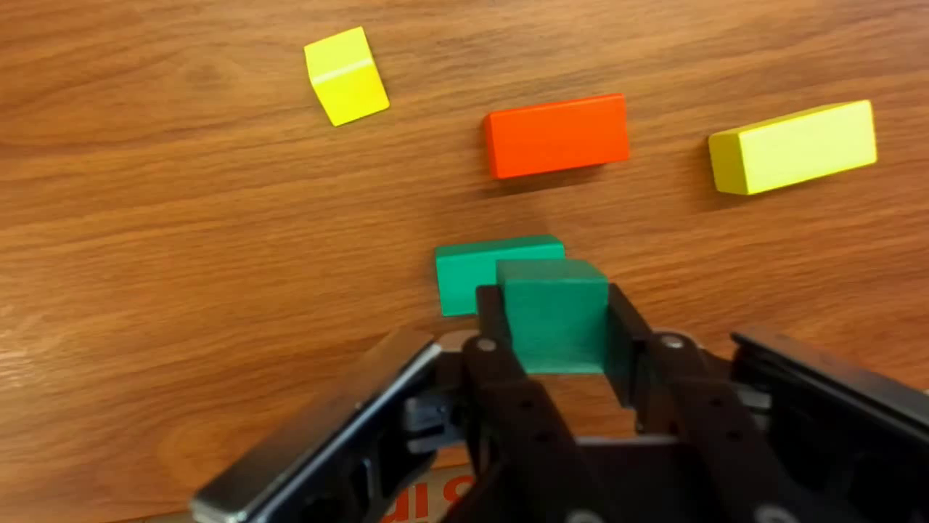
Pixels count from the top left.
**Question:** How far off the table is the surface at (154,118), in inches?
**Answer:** 0.0

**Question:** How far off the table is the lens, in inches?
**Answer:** 10.6

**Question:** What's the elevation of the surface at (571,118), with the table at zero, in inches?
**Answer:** 1.2

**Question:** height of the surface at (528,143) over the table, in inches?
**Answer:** 1.2

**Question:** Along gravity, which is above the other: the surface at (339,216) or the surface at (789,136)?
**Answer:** surface at (789,136)

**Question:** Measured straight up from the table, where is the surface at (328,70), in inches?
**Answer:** 0.8

